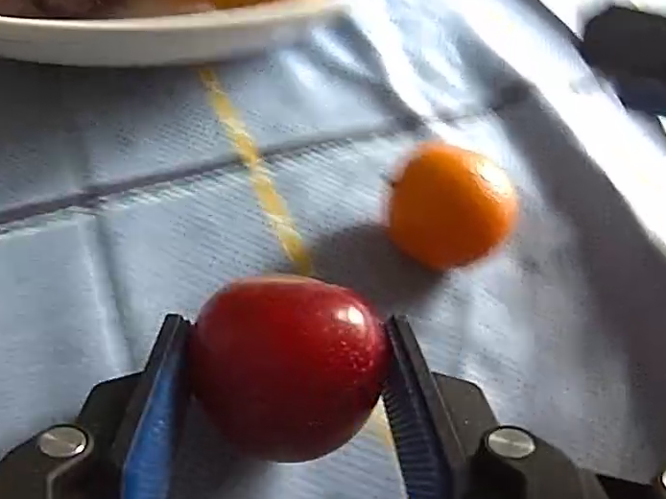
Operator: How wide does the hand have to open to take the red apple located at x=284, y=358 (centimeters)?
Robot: I'd estimate 3.6 cm.
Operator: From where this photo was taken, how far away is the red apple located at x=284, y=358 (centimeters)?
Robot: 10.0 cm, roughly.
